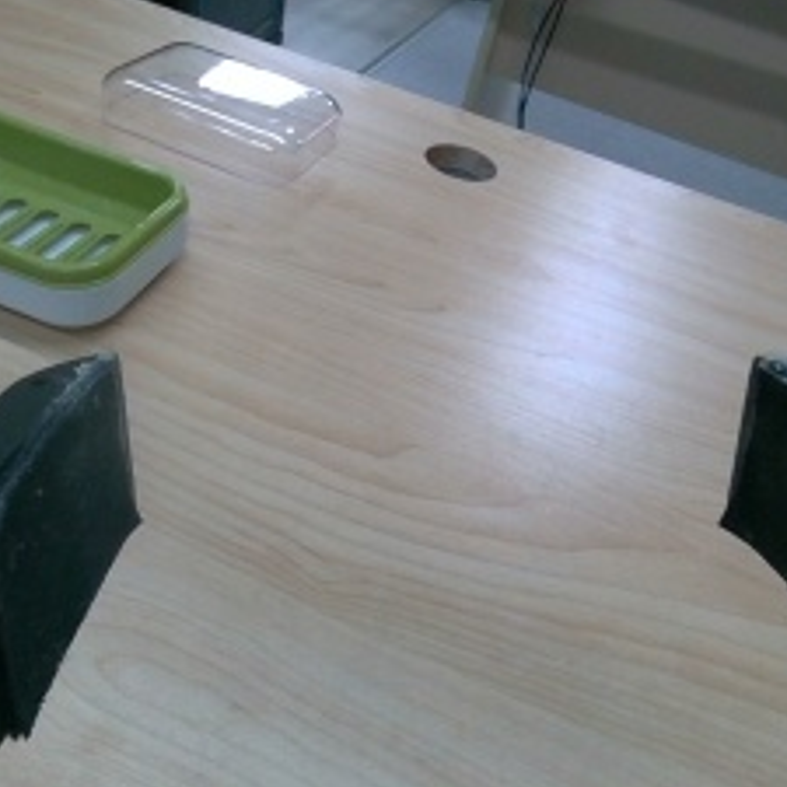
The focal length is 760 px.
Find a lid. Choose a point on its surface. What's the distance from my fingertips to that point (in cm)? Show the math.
Where the fingertips would meet: at (450, 414), depth ≈ 11.2 cm
Lid: at (215, 106), depth ≈ 43.9 cm
Forward = object depth − fingertip depth = 43.9 − 11.2 = 32.7 cm
Right of the fingertips ≈ -11.0 cm
Down from the fingertips ≈ -15.9 cm
Distance = √(forward² + right² + down²) = √(32.7² + (-11.0)² + (-15.9)²) = 38.0 cm
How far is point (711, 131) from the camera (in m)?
1.392
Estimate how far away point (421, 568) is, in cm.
26.4
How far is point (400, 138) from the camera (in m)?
0.514
